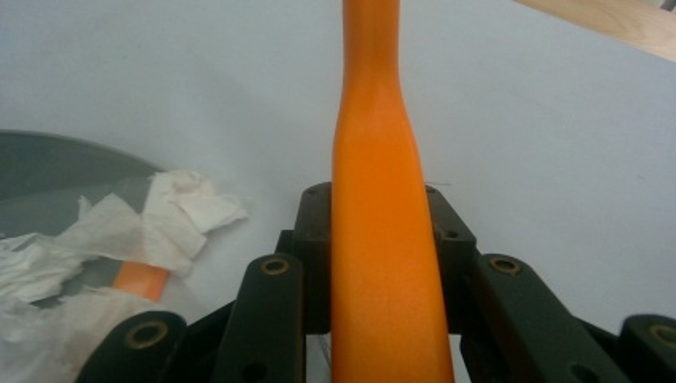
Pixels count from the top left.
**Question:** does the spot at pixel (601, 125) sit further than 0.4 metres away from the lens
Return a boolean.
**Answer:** False

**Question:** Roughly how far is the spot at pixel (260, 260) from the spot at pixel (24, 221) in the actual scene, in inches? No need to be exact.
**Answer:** 6 inches

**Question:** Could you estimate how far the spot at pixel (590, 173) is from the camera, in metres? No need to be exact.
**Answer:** 0.17 metres

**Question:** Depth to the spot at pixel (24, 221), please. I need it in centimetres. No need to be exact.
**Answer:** 15 centimetres

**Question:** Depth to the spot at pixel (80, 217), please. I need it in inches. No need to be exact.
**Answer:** 6 inches

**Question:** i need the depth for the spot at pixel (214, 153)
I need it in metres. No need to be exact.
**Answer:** 0.18 metres

